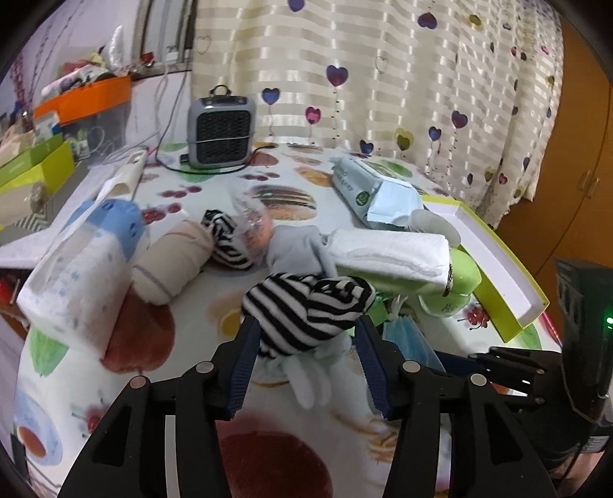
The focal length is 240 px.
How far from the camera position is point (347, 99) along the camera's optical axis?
543mm

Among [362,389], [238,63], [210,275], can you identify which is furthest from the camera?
[238,63]

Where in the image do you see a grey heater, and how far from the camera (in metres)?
(220,132), 0.335 metres

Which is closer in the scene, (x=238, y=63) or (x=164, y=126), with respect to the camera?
(x=238, y=63)

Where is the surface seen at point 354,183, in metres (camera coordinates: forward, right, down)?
(0.334, 0.073, -0.114)

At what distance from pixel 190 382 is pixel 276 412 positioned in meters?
0.097

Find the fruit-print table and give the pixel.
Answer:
[76,389]

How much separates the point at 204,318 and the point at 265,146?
1.519 feet

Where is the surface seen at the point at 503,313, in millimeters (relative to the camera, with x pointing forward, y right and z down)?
(210, 244, 65)

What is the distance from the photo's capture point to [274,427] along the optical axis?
0.425 ft

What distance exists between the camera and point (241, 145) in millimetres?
372

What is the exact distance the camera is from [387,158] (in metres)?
0.630

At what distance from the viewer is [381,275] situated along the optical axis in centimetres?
17.6

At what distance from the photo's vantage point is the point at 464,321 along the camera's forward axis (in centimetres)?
22.4

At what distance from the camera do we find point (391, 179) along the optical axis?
0.294 metres

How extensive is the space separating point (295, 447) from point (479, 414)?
12.2cm

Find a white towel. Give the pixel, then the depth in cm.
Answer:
(387, 255), 16.9 cm

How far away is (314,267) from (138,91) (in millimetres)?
704

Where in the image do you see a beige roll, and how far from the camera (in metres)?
(172, 253), 0.169 metres

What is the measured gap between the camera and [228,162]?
15.12 inches

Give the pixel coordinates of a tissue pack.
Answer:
(77, 264)

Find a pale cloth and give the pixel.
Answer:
(307, 377)

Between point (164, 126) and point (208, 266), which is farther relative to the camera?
point (164, 126)
